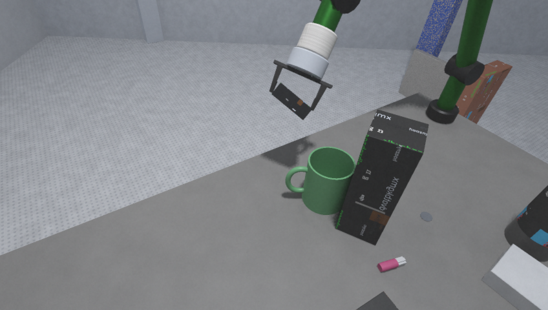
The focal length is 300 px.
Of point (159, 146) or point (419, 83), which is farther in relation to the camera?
point (419, 83)

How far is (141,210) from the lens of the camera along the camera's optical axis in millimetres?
547

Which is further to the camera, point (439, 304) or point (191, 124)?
point (191, 124)

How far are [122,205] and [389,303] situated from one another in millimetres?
1548

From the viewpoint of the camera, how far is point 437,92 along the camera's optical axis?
2.360 meters

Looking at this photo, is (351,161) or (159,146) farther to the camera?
(159,146)

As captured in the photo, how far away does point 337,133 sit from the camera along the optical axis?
747mm

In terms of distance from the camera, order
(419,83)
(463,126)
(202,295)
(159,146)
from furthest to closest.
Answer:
(419,83) → (159,146) → (463,126) → (202,295)

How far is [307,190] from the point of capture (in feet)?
1.803

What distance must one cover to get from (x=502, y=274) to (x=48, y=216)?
1852 millimetres

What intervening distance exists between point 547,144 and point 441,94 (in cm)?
212.0

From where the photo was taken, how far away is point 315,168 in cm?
58.5

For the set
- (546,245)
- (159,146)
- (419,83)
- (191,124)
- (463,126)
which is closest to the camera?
(546,245)

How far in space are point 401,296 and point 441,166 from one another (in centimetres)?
34.2

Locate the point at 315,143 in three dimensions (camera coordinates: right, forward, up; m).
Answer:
(0.097, 0.715, 0.028)

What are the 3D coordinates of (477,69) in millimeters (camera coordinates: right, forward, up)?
(471, 702, 198)

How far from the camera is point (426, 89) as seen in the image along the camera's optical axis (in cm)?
243.1

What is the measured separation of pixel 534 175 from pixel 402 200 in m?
0.336

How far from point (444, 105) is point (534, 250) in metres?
0.400

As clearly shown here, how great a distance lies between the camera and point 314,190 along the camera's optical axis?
532 millimetres

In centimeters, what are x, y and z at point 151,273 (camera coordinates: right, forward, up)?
(-18.7, 46.4, -18.1)

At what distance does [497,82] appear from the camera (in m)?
1.731

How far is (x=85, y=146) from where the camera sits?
1938mm
